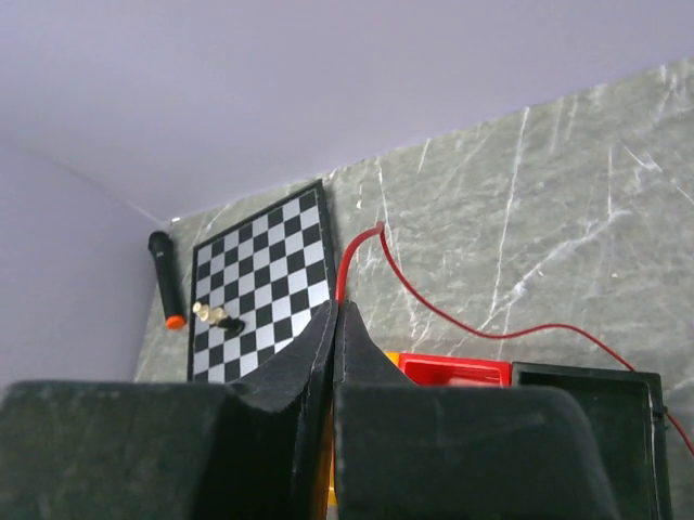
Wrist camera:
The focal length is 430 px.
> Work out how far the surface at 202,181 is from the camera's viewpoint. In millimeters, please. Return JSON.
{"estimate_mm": 841}
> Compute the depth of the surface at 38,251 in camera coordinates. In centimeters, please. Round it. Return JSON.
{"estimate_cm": 77}
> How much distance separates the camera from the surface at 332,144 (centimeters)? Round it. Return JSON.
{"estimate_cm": 71}
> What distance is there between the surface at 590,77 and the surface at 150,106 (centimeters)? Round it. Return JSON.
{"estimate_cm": 64}
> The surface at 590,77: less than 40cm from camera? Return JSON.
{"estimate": false}
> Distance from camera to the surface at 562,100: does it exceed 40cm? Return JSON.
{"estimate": true}
